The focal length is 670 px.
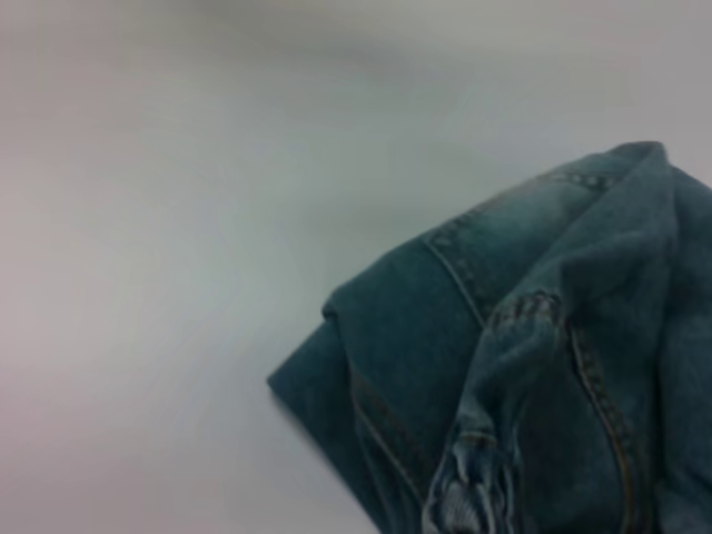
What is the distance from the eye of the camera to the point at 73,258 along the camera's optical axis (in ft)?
0.986

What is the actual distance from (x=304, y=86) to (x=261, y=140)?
0.053 metres

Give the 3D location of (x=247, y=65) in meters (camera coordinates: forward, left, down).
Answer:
(0.397, 0.068, -0.119)

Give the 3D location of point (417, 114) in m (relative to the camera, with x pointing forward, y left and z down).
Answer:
(0.391, -0.032, -0.090)

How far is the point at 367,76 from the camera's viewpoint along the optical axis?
40.6cm

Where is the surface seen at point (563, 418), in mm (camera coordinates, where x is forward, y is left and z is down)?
(237, -70, 53)

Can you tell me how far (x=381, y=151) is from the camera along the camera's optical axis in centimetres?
36.8

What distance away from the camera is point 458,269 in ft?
0.879

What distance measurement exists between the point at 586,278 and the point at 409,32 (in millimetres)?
248

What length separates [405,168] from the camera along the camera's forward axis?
363mm

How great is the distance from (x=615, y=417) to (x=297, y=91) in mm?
248

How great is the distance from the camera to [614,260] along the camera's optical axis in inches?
10.18

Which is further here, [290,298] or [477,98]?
[477,98]

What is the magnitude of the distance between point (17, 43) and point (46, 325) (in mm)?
193

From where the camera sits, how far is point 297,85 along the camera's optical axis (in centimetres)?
39.2

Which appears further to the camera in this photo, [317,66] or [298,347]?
[317,66]

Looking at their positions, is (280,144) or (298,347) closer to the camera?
(298,347)

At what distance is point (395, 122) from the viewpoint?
15.11 inches

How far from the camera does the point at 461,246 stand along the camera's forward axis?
27.5 centimetres

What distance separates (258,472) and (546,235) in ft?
0.495

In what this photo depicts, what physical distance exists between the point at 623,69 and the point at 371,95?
17.5 cm
